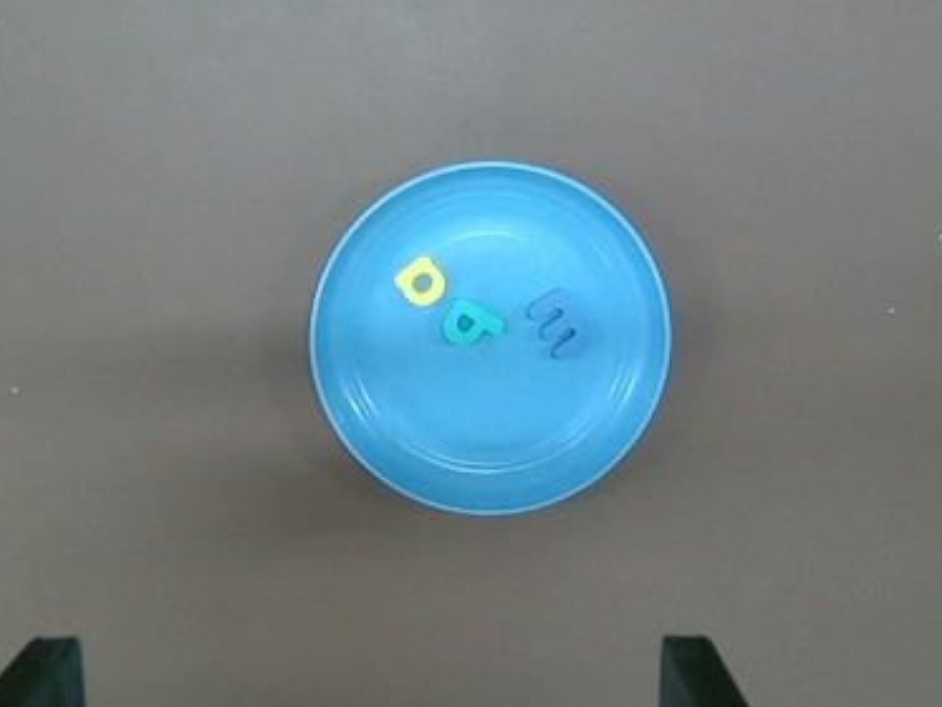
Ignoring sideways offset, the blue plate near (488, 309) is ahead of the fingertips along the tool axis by 0.391m.
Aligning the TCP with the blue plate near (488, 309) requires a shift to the right.
